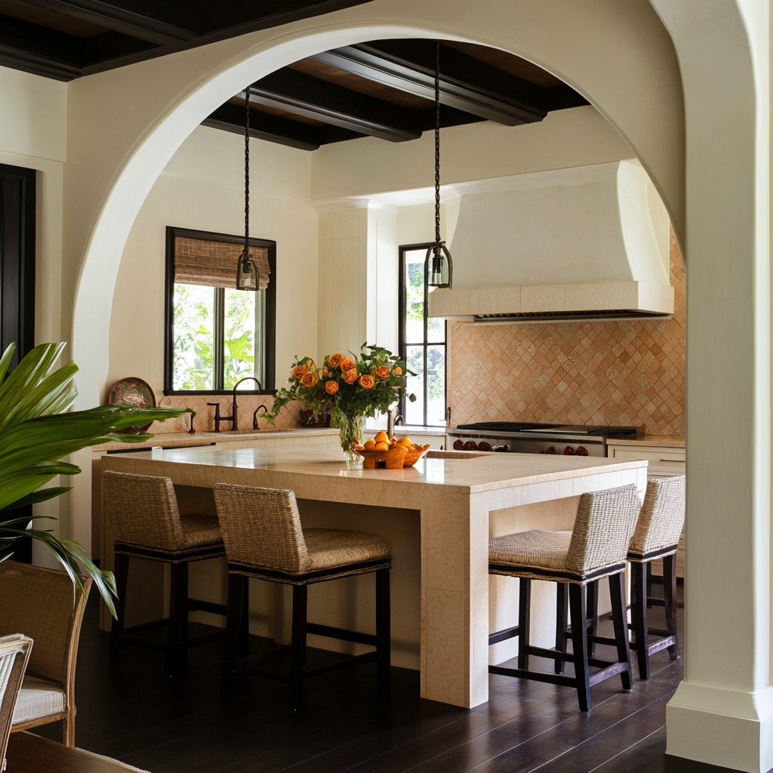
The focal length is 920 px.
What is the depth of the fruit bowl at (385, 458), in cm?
423.8
